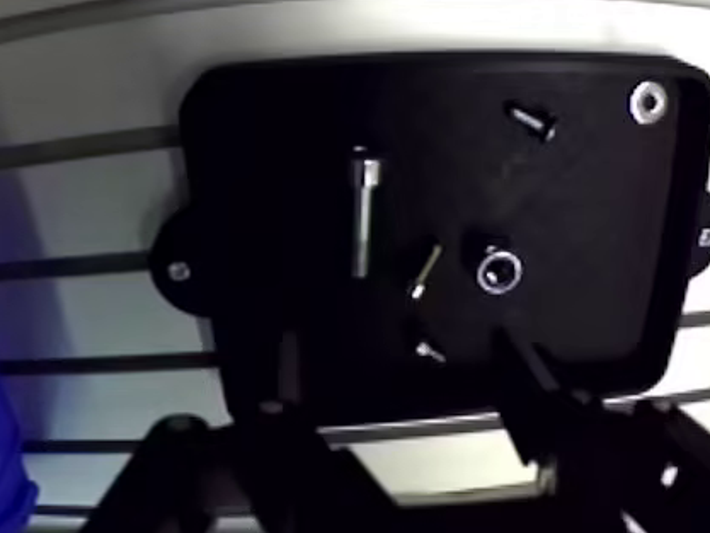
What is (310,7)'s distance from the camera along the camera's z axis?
213 mm

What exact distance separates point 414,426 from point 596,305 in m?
0.102

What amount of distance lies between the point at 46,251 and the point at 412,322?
0.154 meters

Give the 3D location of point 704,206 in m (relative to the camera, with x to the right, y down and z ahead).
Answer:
(0.145, -0.025, 0.243)

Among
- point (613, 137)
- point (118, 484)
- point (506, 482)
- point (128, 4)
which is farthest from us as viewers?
point (506, 482)

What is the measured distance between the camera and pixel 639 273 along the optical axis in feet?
0.878

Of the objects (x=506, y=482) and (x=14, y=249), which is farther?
(x=506, y=482)

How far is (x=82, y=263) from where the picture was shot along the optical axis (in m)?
0.251

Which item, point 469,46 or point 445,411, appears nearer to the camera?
point 469,46

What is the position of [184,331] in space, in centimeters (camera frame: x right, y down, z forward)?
(-7.1, 2.7, 26.8)

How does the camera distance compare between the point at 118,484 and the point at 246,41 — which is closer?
the point at 118,484

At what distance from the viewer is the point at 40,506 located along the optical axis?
0.319 m

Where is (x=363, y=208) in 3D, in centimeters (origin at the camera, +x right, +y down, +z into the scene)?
(0.3, -2.1, 23.7)

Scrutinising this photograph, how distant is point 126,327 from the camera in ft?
0.868

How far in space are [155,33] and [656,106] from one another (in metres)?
0.191

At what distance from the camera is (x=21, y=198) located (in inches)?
9.20

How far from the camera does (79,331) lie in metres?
0.264

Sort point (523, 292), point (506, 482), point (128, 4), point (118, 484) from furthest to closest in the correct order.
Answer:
point (506, 482) > point (523, 292) > point (128, 4) > point (118, 484)

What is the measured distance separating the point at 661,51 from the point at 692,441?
16.9 cm

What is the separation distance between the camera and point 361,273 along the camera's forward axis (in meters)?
0.249

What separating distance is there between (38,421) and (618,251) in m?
0.279

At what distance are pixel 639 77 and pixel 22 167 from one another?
0.241m

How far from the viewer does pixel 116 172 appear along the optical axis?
0.767 feet
